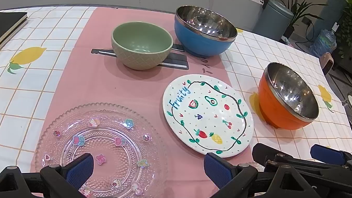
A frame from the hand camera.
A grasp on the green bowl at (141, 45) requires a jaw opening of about 10 centimeters.
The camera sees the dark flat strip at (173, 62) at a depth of 36 centimeters.
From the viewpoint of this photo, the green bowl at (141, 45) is 34 centimeters away.
